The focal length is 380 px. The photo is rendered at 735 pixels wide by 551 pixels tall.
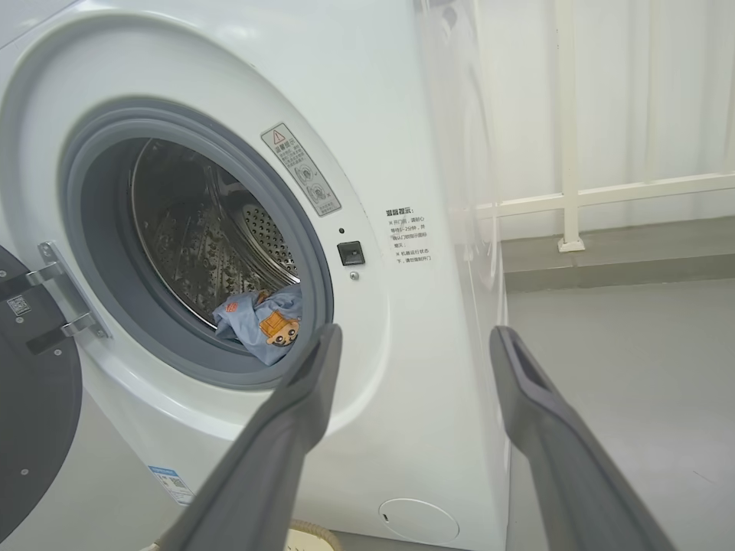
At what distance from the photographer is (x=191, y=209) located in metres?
0.700

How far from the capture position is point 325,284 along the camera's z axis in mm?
372

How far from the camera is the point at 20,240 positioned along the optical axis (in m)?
0.482

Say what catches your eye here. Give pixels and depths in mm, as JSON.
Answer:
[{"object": "white railing", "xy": [681, 184], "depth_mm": 837}]

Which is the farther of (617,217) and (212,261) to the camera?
(617,217)

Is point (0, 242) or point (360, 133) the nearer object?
point (360, 133)

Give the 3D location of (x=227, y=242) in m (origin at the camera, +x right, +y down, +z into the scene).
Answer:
(-0.261, -0.062, 0.729)

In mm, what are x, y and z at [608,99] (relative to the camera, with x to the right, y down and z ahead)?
(571, -421, 824)

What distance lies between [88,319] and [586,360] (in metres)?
0.868

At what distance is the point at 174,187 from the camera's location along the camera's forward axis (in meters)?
0.656

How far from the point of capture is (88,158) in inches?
15.58

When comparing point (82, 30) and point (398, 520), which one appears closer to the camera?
point (82, 30)

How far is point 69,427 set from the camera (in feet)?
1.648

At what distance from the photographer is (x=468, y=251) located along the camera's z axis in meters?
0.321

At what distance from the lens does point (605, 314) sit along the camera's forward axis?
0.847 meters

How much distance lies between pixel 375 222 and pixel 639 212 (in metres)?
1.014

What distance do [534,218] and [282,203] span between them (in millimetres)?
895

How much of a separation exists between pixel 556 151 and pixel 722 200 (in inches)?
18.78
